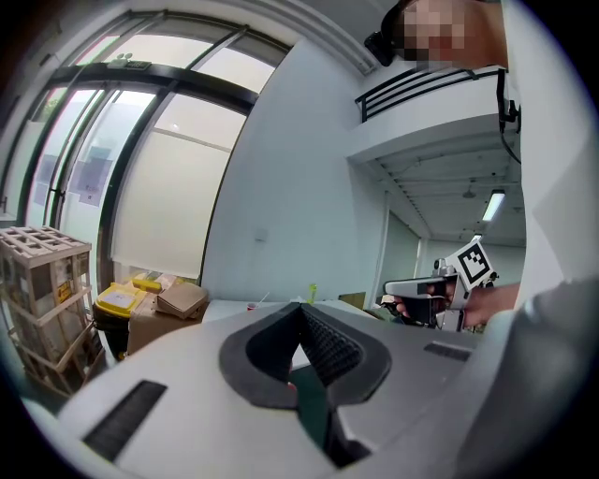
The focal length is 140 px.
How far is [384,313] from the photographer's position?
1.622 m

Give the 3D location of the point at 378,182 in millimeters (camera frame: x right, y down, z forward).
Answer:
(1299, -899, 2034)

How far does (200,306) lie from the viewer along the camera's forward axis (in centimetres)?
67.1

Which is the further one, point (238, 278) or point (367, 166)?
point (367, 166)

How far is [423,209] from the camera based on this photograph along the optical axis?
2836 mm

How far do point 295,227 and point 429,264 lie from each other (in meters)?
6.032

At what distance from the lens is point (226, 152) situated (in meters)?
1.135

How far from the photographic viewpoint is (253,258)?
101.6 centimetres

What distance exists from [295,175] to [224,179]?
594mm

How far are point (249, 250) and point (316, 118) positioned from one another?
1.559 m

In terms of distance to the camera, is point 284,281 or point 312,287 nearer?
point 312,287

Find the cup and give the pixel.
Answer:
(251,306)

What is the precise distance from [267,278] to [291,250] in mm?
308

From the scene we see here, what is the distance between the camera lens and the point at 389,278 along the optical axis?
2.895 metres

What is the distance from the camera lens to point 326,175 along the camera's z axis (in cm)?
138.1

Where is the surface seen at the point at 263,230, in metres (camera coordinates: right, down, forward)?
(-0.268, -0.056, 1.053)

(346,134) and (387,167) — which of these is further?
(387,167)

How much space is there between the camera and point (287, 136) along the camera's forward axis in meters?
1.114
